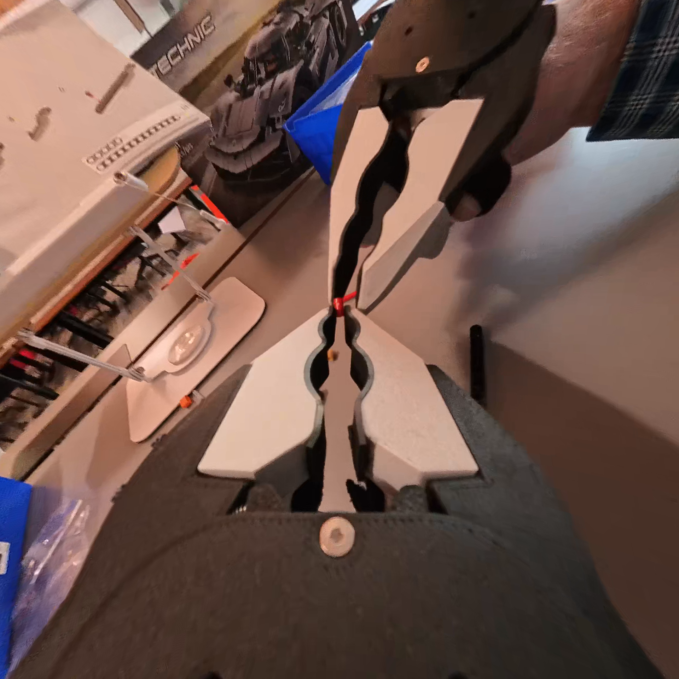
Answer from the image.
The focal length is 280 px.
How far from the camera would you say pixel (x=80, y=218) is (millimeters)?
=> Approx. 245 mm
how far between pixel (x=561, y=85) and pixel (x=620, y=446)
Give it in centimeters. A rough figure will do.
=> Approx. 18 cm
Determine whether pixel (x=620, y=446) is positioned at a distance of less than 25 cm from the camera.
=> Yes
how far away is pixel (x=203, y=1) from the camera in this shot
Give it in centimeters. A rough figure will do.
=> Approx. 40 cm
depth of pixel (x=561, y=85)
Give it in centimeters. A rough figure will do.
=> Approx. 14 cm
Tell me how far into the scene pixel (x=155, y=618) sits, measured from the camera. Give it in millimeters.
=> Approx. 41 mm
